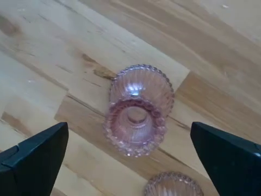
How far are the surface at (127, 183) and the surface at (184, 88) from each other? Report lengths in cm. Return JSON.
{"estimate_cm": 13}
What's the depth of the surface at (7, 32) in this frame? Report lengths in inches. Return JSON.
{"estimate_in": 8}
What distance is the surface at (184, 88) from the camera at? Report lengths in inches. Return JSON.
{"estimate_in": 7}
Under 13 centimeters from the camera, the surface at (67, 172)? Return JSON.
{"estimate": false}
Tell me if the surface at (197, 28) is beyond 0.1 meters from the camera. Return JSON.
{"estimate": true}
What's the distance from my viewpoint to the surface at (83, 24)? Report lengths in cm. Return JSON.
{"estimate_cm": 18}
